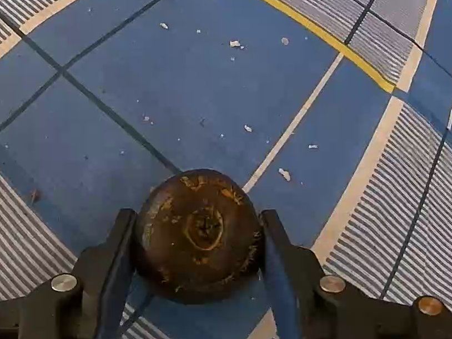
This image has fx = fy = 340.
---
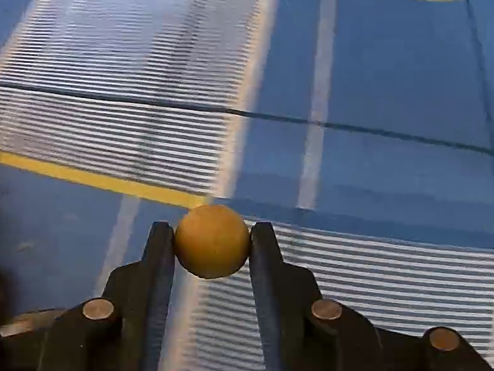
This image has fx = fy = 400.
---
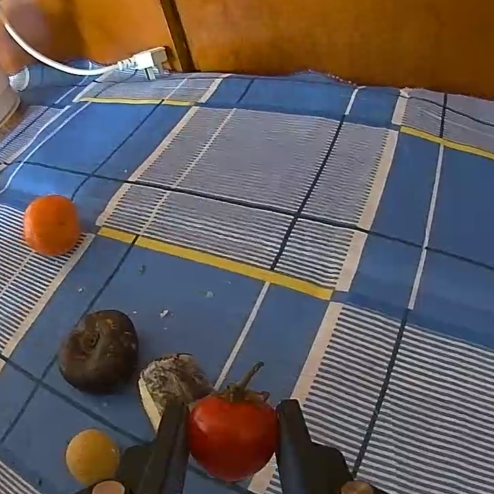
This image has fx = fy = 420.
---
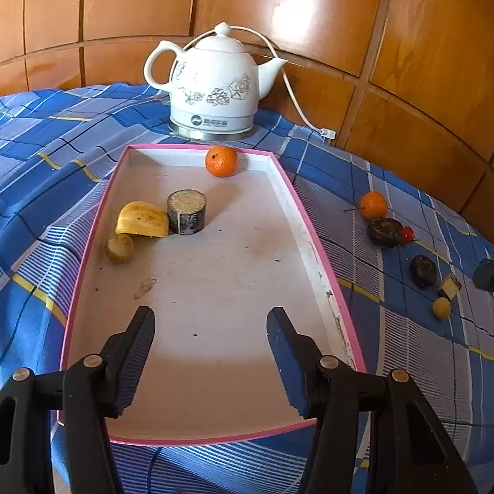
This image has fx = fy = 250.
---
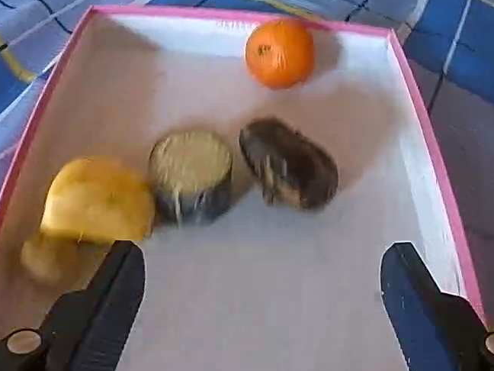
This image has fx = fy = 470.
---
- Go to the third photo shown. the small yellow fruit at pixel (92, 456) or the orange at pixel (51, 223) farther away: orange
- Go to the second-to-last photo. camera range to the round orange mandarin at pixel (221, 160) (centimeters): 27.6
